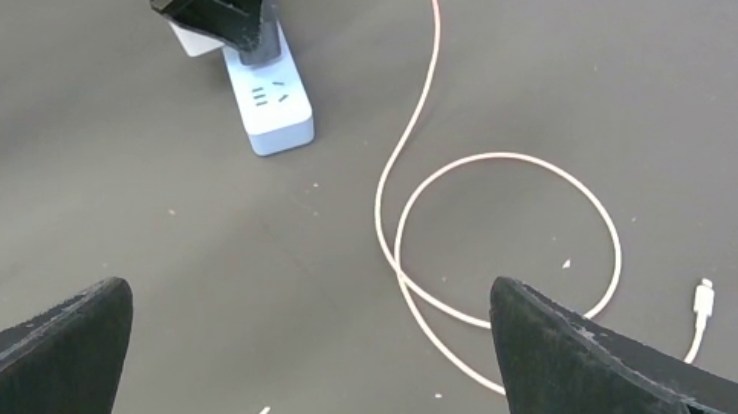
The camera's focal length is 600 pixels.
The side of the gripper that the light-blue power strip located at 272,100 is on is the left.
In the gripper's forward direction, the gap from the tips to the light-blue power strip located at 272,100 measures 223 mm.
